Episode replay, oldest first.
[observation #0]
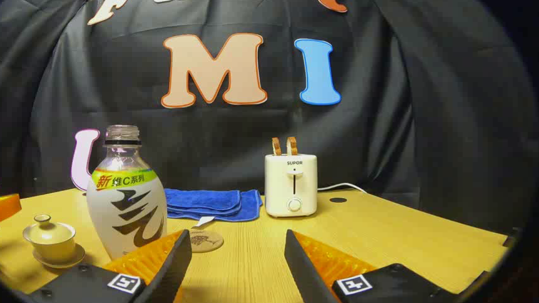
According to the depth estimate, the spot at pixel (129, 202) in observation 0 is 110 mm from the camera.
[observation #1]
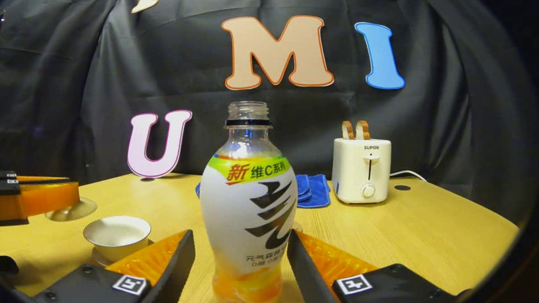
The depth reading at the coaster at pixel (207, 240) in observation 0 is 310 mm.
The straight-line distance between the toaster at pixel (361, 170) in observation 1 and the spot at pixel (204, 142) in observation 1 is 513 mm.
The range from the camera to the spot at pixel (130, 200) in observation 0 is 110 mm.
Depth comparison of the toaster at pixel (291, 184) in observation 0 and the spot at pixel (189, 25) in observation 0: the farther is the spot at pixel (189, 25) in observation 0.
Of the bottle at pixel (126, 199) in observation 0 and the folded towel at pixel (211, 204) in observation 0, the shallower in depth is the bottle.
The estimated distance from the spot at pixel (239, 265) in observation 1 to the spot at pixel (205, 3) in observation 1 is 903 mm.
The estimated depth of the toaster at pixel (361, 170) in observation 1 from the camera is 399 mm.
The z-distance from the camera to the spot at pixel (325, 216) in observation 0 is 442 mm.
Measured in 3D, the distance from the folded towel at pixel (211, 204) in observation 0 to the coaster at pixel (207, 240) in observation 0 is 171 mm.
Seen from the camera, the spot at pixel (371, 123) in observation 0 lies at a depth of 656 mm.
